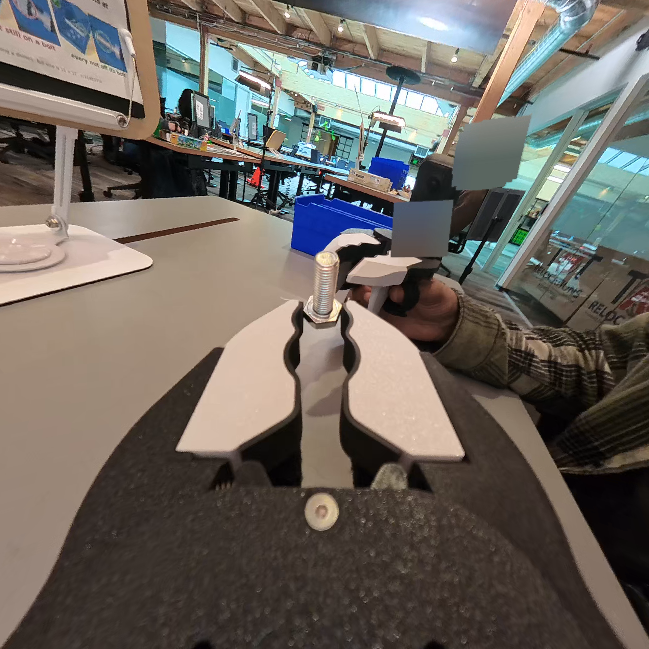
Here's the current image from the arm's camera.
[request] In terms of depth, which comes first from the camera: the surface at column 133, row 212 or the bolt at column 326, row 281?
[reply] bolt at column 326, row 281
[request] Say the depth of the surface at column 513, row 199. (Unit: cm)
[reply] 161.9
[request] Compute the depth of the surface at column 307, row 416 in camera coordinates. (Unit: cm)
[reply] 22.7
[request] Compare the depth of the surface at column 19, row 388 and the surface at column 614, row 430. Which is farther?
[reply] surface at column 614, row 430
[request] depth of the surface at column 274, row 444
(Unit: cm)
[reply] 6.8
[request] How far from the surface at column 19, row 388 is the surface at column 614, row 430 in cm?
[reply] 51.8
[request] What depth does the camera see the surface at column 29, row 135 at in cm?
[reply] 350.3
